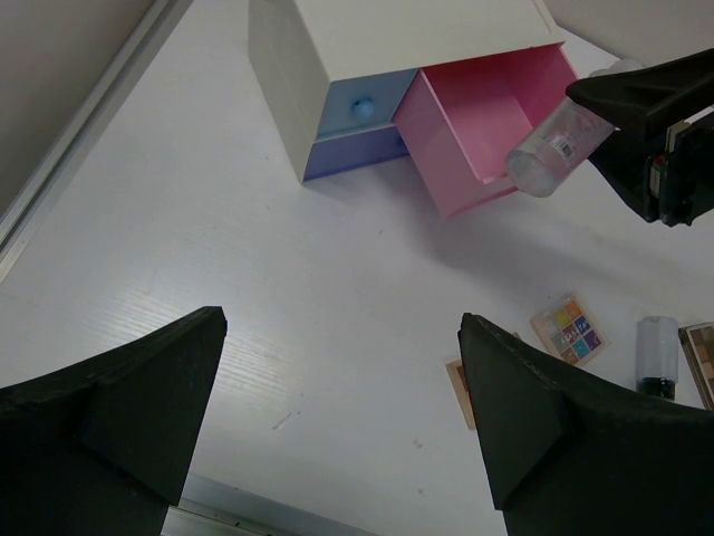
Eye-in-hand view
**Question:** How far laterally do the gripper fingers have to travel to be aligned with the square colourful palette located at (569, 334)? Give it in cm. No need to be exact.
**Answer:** right 24

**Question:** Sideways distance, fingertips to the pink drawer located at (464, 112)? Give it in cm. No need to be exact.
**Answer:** right 11

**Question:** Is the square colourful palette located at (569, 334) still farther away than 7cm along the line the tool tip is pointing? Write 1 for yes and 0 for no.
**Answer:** 1

